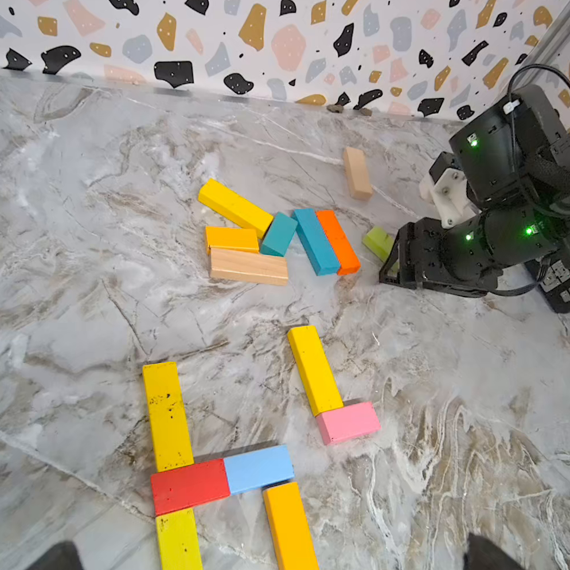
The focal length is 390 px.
hey which is further back, the long orange block located at (x=348, y=260) or the short light-blue block located at (x=261, y=468)
Use a full sentence.

From the camera's viewpoint, the farther of the long orange block located at (x=348, y=260) and the short light-blue block located at (x=261, y=468) is the long orange block.

camera to the short red block located at (x=184, y=487) distance pls
Use a full sentence.

Along the camera's viewing axis, the short red block located at (x=184, y=487) is 0.311 m out.

